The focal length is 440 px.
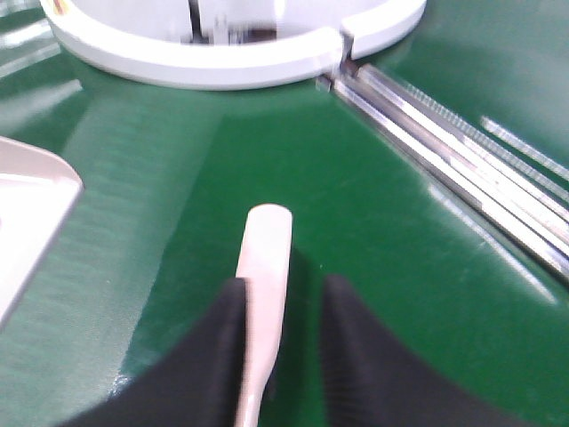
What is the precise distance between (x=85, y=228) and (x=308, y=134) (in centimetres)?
26.1

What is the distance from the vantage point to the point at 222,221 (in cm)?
42.7

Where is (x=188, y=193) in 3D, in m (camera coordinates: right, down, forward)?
(-0.099, -0.006, 0.451)

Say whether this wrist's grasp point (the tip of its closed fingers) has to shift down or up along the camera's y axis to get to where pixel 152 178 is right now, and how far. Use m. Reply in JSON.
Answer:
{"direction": "up", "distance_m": 0.052}

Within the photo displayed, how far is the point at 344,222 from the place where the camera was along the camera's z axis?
429 mm

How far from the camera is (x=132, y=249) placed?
401 millimetres

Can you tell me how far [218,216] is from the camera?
43.1 cm

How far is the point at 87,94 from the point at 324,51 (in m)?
0.309

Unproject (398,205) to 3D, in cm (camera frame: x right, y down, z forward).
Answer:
(11.6, 0.6, 44.8)

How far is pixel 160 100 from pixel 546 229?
45.4cm

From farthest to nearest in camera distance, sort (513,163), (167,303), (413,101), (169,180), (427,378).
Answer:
(413,101)
(513,163)
(169,180)
(167,303)
(427,378)

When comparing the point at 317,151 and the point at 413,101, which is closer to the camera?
the point at 317,151

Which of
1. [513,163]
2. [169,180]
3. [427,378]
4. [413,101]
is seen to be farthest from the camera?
[413,101]

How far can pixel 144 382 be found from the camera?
0.078 metres

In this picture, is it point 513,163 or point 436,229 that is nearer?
point 436,229

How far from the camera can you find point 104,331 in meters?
0.344

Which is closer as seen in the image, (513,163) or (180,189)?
(180,189)

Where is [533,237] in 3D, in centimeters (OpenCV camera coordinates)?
(23.8, 3.6, 42.4)

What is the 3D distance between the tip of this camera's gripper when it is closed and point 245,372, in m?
0.172

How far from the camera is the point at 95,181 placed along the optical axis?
18.00 inches

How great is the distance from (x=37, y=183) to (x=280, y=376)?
1.015 feet

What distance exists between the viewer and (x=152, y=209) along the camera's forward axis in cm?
43.5

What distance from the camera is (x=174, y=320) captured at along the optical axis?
35.5 centimetres

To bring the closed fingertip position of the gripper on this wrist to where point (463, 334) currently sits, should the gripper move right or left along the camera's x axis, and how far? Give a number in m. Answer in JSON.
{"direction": "right", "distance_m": 0.142}

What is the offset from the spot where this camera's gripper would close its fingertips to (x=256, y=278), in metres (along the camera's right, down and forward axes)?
(-0.020, 0.027, 0.197)

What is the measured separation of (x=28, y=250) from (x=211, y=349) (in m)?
0.379

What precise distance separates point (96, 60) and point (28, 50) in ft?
0.421
